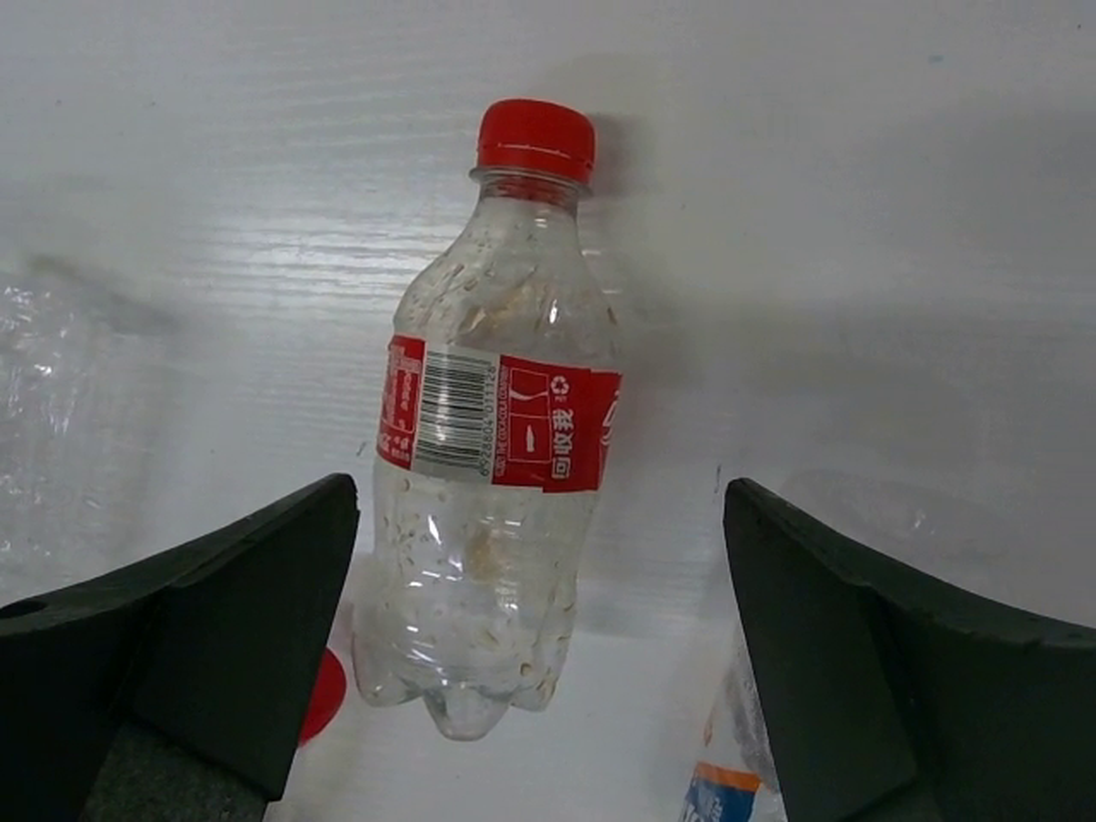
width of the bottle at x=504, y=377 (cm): 6
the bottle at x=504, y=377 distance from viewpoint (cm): 16
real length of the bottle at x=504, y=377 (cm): 16
